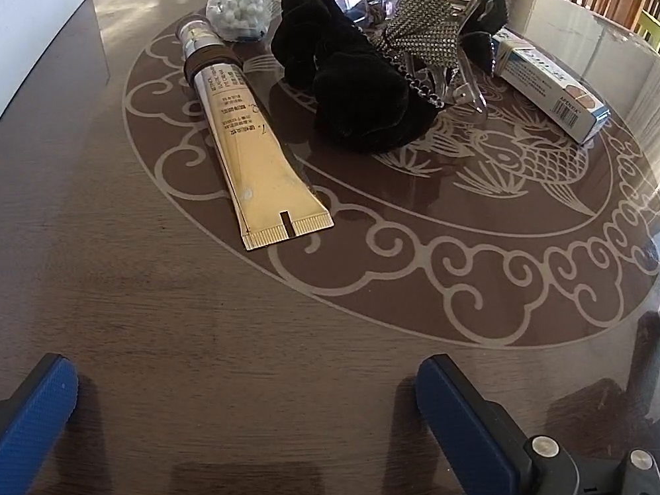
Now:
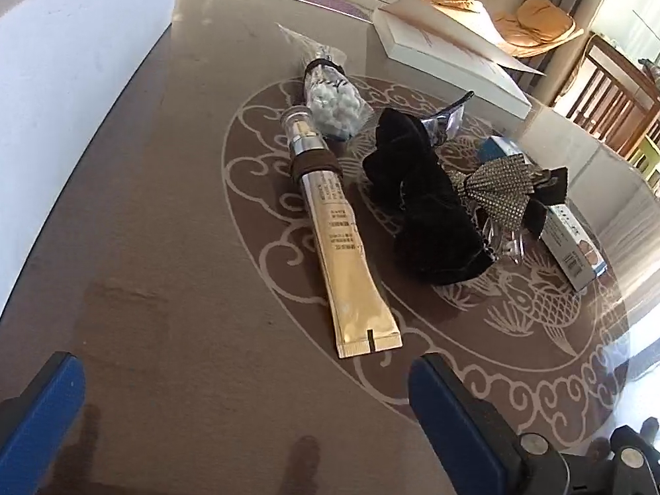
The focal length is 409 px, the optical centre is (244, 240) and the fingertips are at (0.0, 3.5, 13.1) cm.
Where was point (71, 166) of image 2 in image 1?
out of view
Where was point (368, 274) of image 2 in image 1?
[279, 155]
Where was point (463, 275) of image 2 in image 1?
[402, 132]
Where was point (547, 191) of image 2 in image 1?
[489, 21]
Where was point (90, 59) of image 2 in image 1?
out of view
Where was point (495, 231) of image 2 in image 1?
[436, 77]
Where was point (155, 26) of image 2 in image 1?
out of view
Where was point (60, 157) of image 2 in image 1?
out of view
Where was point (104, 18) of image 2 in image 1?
out of view
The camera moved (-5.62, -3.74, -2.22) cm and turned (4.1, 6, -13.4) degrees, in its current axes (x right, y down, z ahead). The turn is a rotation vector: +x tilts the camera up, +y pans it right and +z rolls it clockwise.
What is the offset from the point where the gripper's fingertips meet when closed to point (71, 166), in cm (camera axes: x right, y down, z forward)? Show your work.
Same point in image 1: out of view, so can't triangulate
Depth ≈ 19.2 cm
Right of the camera ≈ -8.8 cm
Down from the camera ≈ -3.8 cm
From the fingertips = (right, down, depth) - fingertips = (-8.8, -3.8, 19.2) - (0.0, 3.5, 13.1) = (-8.8, -7.3, 6.1) cm
If I closed now, would that point be between the fingertips? no
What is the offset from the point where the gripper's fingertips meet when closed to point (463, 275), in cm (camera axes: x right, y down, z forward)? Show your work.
Same point in image 1: (402, 132)
Lens distortion: too large to triangulate
Depth ≈ 19.3 cm
Right of the camera ≈ 11.5 cm
Down from the camera ≈ 1.8 cm
From the fingertips = (right, down, depth) - fingertips = (11.5, 1.8, 19.3) - (0.0, 3.5, 13.1) = (11.5, -1.7, 6.2) cm
If I closed now, would that point be between the fingertips? no
